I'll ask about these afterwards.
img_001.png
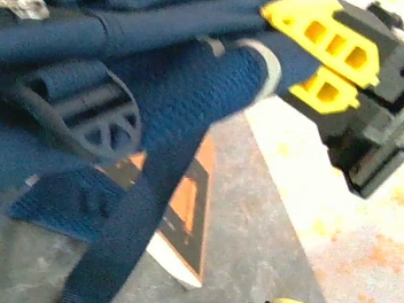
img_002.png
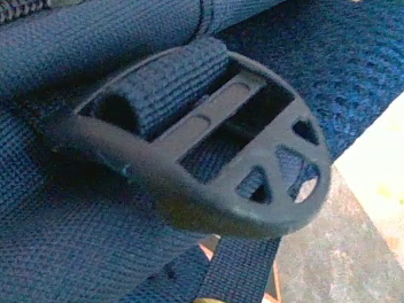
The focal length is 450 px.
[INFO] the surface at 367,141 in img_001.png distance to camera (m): 0.262
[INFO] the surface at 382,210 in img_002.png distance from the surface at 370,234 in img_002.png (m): 0.104
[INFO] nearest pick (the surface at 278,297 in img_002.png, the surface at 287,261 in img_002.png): surface at 278,297 in img_002.png
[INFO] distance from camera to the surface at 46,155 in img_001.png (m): 0.129
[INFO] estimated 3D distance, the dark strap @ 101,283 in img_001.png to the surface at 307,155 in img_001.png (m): 0.621
